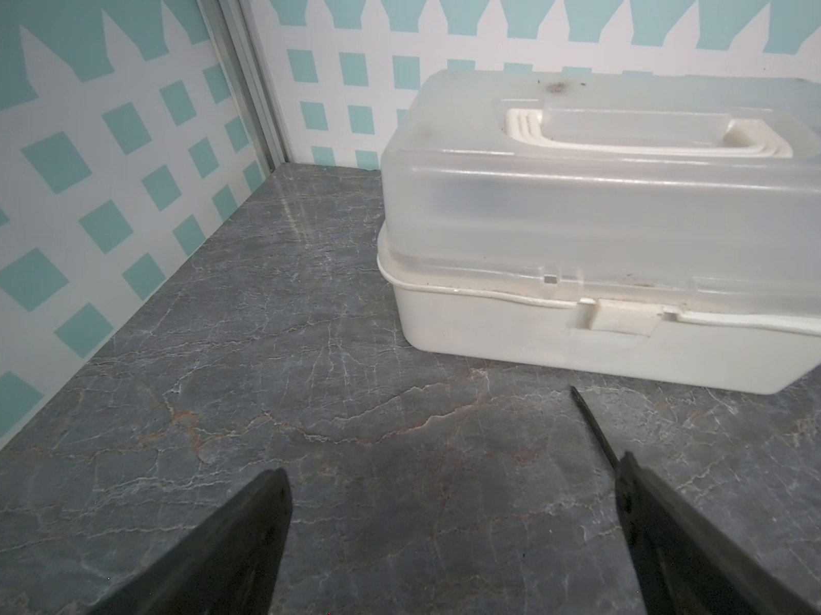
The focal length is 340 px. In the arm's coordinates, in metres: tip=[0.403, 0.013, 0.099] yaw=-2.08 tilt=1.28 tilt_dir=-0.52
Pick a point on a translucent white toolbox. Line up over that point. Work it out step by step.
Translucent white toolbox: pixel (676, 229)
Where the gripper would land: (448, 570)
Offset right in the picture ≈ 0.099 m
Offset up in the picture ≈ 0.093 m
Picture right, in the arm's axes = (cos(yaw), sin(yaw)) = (cos(-2.08), sin(-2.08)) = (-0.487, -0.873)
Picture up, in the arm's axes = (-sin(yaw), cos(yaw)) = (0.873, -0.487)
Move = offset right * picture right + offset up * picture up = 0.099 * (-0.487, -0.873) + 0.093 * (0.873, -0.487) = (0.033, -0.132) m
New position = tip + move = (0.403, 0.013) + (0.033, -0.132) = (0.436, -0.119) m
Length of the move = sqrt(0.033^2 + (-0.132)^2) = 0.136 m
Lined up before the move (within 0.02 m)? 0.136 >= 0.02, so no
